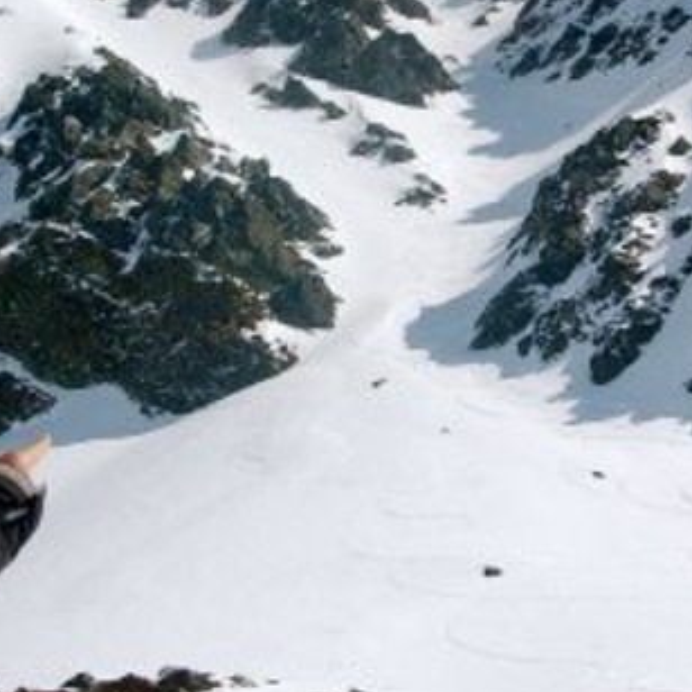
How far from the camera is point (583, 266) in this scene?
241 ft

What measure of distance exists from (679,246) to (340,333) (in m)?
16.0

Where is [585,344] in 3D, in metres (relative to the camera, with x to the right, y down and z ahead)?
(10.32, -0.08, 68.58)

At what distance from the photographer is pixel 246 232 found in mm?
77121

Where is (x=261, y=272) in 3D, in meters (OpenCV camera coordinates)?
(-4.09, -3.54, 76.15)

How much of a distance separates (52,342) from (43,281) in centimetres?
317

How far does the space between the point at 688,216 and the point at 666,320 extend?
23.1ft

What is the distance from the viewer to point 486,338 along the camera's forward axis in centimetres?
7212

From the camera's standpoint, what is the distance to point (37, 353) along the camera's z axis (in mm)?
73542

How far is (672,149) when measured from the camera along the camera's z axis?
256ft

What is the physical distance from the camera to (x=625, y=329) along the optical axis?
67639mm

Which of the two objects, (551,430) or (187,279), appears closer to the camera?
(551,430)

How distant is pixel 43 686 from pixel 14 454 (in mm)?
34264

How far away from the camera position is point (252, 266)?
76225mm

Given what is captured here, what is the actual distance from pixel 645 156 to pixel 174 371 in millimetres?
25698

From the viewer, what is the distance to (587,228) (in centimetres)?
7503

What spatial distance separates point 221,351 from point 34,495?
227 ft

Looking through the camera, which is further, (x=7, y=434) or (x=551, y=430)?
(x=7, y=434)

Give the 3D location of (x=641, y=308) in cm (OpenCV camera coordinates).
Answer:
(1274, -163, 6847)

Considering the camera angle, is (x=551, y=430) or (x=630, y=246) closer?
(x=551, y=430)

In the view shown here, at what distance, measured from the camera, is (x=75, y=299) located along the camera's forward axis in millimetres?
74561
